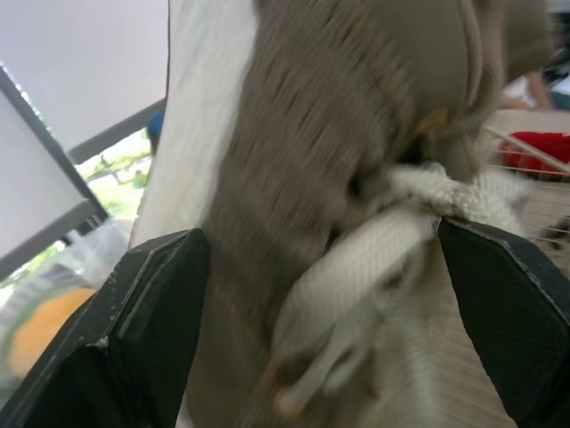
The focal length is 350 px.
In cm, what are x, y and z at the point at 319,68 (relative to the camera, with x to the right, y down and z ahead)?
(0.7, -3.5, 8.5)

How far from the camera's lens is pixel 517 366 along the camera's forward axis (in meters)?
0.069

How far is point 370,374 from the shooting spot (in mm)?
115

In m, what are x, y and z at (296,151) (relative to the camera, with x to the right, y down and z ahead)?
(0.002, -0.015, 0.089)

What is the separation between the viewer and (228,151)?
0.097 m

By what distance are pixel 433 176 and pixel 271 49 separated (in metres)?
0.054

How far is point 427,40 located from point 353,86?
22mm

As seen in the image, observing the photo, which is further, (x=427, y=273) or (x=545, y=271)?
(x=427, y=273)

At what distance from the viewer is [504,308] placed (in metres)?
0.072

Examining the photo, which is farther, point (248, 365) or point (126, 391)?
point (248, 365)

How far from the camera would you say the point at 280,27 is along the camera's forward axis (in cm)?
8.7

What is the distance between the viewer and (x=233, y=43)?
97 mm

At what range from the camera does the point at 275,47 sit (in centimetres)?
8.8

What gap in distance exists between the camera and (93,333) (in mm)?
58

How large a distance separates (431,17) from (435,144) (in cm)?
3.4

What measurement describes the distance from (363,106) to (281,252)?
0.139 ft

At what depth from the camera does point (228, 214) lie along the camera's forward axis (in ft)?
0.321

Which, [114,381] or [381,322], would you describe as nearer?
[114,381]

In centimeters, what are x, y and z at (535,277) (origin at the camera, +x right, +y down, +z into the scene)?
(4.7, 1.2, 6.6)

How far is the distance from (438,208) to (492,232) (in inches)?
0.58

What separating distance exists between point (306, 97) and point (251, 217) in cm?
3.4
